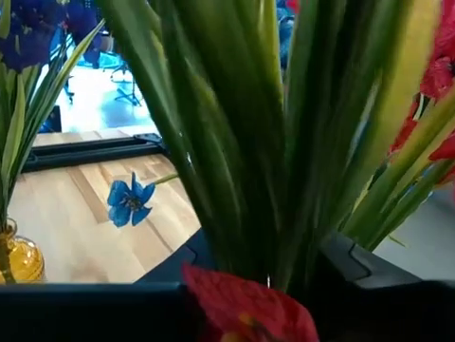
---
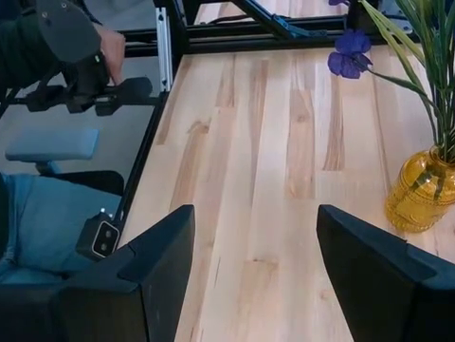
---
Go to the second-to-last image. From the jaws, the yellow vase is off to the left as seen in the photo.
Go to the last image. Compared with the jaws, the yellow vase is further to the right in the image.
